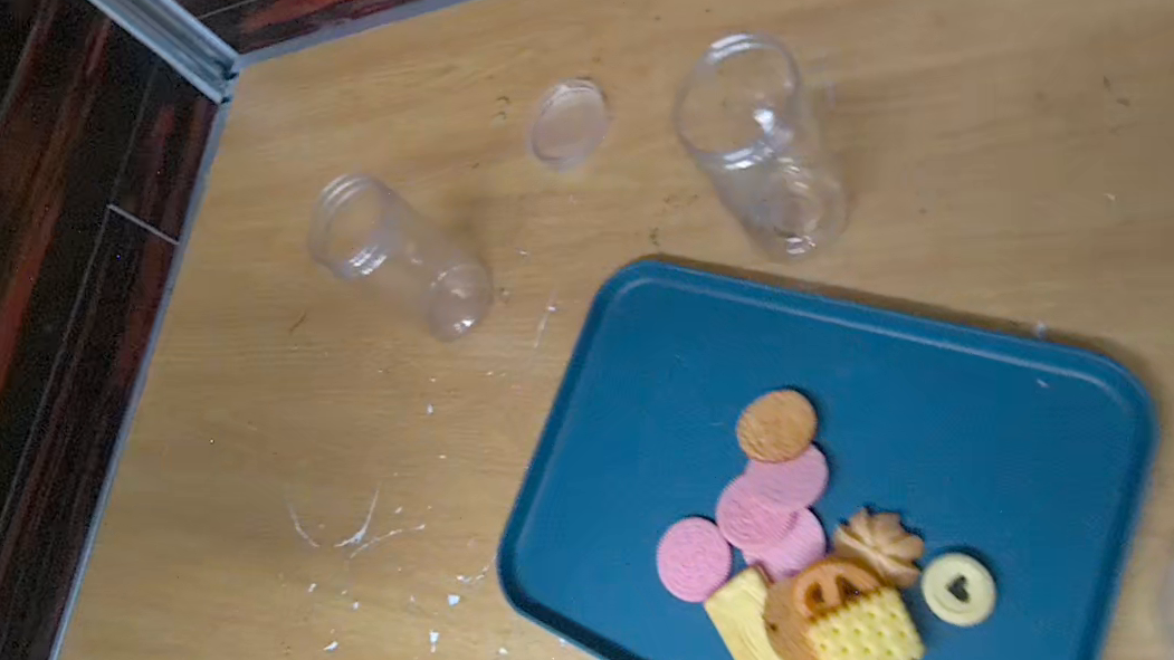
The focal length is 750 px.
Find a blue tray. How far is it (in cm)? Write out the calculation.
Position in the image: (981, 431)
Edges: (528, 470), (1108, 621)
Apparent span = √((1108 - 528)² + (621 - 470)²) = 599 px
Physical span ≈ 30.8 cm
Depth = focal length · physical span / apparent span = 750 · 30.8 / 599 = 38.6 cm
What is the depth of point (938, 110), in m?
0.433
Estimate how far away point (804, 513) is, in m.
0.394
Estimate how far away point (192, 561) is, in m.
0.614
